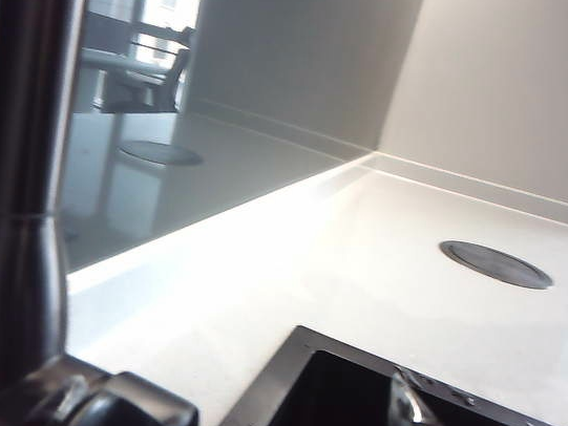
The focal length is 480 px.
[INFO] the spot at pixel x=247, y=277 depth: 0.477 metres.
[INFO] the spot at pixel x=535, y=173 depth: 1.186 metres.
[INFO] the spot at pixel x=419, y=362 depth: 0.395 metres.
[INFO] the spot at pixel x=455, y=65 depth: 1.177 metres.
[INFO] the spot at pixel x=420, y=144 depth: 1.244 metres.
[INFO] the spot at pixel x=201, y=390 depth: 0.304 metres.
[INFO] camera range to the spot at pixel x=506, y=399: 0.373 metres.
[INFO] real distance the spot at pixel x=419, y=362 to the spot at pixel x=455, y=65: 0.973 metres.
